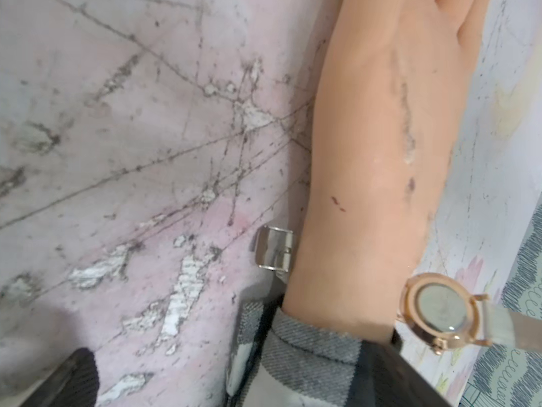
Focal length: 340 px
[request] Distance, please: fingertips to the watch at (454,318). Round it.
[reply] 11 centimetres
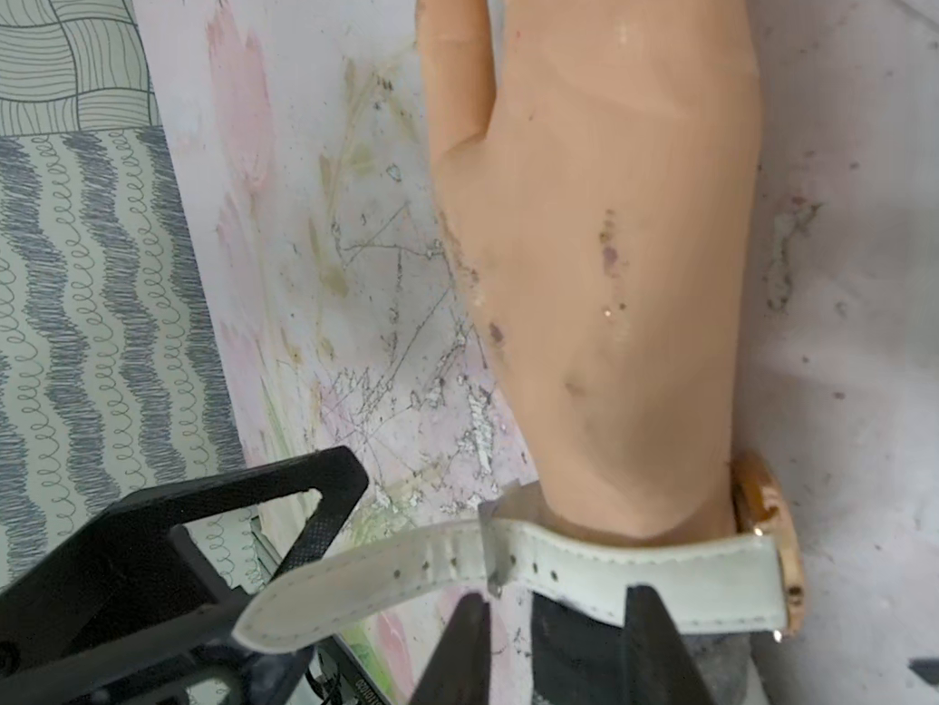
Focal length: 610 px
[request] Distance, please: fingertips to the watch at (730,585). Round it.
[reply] 4 centimetres
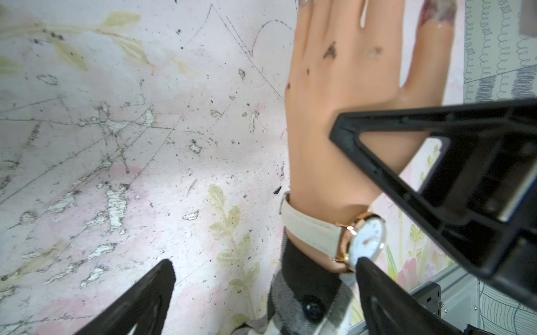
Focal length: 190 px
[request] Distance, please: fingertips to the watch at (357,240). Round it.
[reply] 6 centimetres
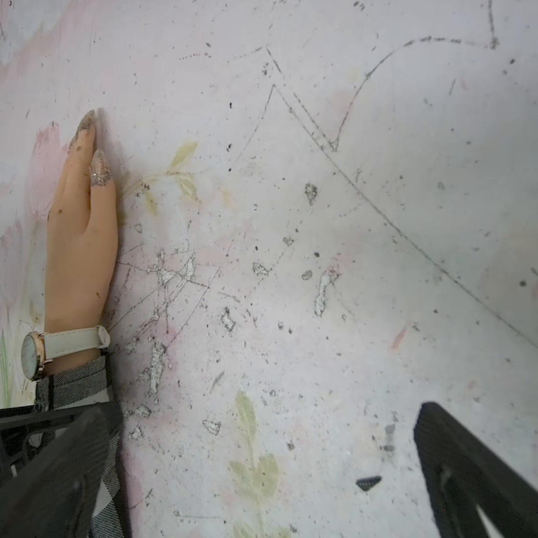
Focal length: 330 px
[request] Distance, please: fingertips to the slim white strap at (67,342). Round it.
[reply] 21 centimetres
